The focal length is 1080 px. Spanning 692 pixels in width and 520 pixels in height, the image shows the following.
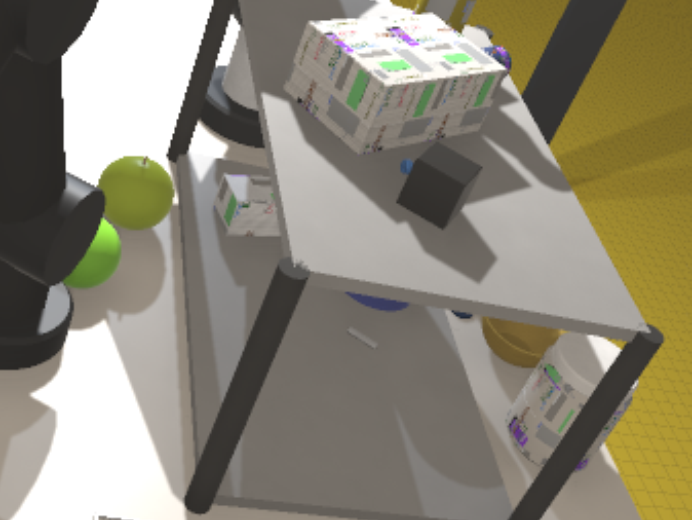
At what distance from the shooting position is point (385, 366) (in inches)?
39.63

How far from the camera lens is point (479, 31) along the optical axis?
3.720ft

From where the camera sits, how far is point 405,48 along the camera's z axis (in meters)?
0.87

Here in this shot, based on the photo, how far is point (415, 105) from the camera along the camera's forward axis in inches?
33.23

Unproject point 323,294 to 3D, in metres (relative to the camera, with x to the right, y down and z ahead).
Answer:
(-0.022, 0.034, 1.061)

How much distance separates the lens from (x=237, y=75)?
1.24 m

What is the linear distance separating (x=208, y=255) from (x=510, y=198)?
0.32 metres

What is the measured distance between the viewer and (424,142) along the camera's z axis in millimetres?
890

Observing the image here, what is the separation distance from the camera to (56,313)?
87.5cm

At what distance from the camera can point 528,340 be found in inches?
44.55

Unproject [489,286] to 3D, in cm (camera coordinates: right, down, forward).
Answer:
(10.0, 1.9, 75.3)

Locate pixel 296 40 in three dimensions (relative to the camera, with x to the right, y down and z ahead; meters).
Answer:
(-0.044, -0.195, 0.960)

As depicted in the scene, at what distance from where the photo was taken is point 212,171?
3.821 ft
